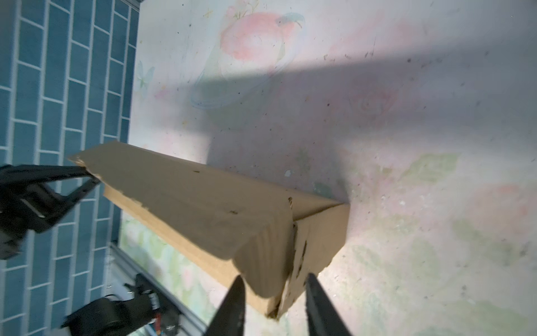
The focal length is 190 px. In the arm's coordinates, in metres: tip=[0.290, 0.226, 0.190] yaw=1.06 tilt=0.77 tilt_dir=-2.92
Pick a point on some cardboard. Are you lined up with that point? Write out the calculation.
Cardboard: pixel (263, 231)
Going straight down, the gripper lands at: (273, 282)
Gap right in the picture ~ 0.001 m
Gap up in the picture ~ 0.026 m
Picture right, in the arm's axes = (cos(yaw), sin(yaw)) = (cos(1.06), sin(1.06)) = (0.489, 0.872)
Picture up, in the arm's axes = (-sin(yaw), cos(yaw)) = (-0.872, 0.489)
Move = gap right * picture right + gap up * picture up = 0.001 * (0.489, 0.872) + 0.026 * (-0.872, 0.489) = (-0.022, 0.014) m
Goal = tip + move = (0.290, 0.226) + (-0.022, 0.014) = (0.268, 0.240) m
Length of the move = sqrt((-0.022)**2 + 0.014**2) = 0.026 m
Lined up (within 0.02 m)? 0.026 >= 0.02, so no
